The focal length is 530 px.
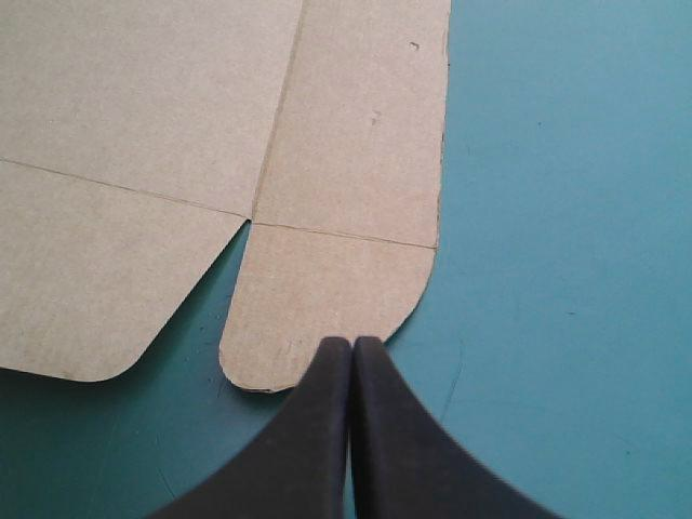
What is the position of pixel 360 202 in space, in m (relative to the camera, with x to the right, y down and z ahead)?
(0.009, -0.018, 0.296)

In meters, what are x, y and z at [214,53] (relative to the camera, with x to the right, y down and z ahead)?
(-0.084, -0.116, 0.345)

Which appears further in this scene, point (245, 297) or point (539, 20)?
point (539, 20)

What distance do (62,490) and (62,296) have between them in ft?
0.281

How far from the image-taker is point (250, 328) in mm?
256

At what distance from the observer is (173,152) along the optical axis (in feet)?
0.998

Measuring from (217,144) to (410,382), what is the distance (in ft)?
0.559

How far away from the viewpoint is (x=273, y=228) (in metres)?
0.284

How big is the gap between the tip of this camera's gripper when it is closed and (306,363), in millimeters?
132

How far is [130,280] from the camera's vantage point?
26.4 centimetres

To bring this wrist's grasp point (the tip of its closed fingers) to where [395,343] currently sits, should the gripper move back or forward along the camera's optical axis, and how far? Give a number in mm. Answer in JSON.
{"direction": "forward", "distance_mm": 137}

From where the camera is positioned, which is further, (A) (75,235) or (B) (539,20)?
(B) (539,20)

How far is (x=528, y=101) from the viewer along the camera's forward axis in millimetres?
346

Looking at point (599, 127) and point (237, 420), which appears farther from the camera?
point (599, 127)

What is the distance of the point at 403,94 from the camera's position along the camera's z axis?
1.115ft

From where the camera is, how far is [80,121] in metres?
0.310

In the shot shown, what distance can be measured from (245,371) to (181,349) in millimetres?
33

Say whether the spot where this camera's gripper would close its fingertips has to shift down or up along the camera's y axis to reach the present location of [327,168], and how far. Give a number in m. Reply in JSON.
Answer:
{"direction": "up", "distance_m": 0.070}

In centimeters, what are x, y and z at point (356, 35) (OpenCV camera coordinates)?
(0.8, -13.6, 36.5)

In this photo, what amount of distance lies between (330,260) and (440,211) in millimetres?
70

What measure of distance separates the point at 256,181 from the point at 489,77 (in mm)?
171

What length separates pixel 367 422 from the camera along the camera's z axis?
0.280ft

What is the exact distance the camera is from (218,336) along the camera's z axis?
255 millimetres

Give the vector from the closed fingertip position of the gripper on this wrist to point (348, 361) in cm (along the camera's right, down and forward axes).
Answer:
(-0.1, -0.7, -1.8)

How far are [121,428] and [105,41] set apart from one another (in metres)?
0.241
